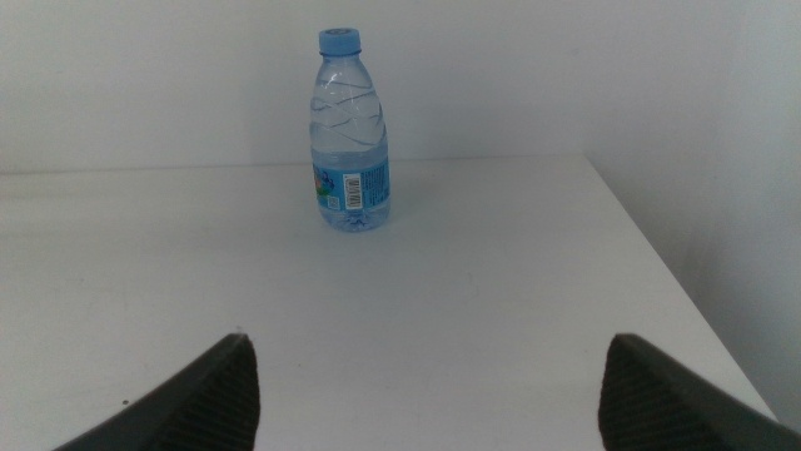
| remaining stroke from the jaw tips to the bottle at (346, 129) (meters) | 0.36 |
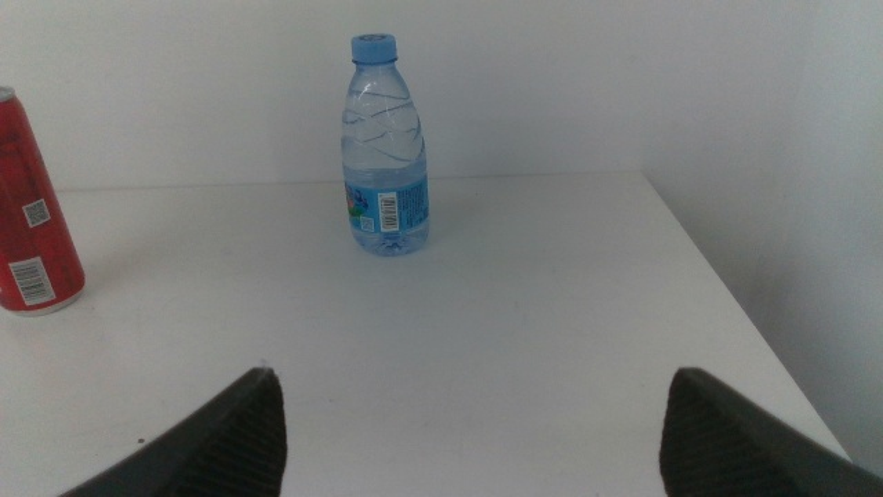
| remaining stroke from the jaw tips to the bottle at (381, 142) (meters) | 0.36 |
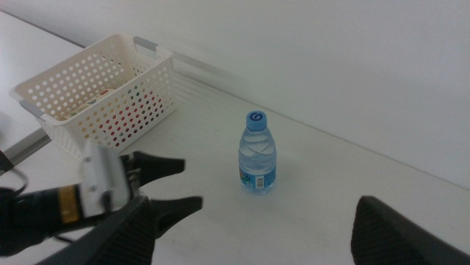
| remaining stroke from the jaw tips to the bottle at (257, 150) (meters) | 0.38 |
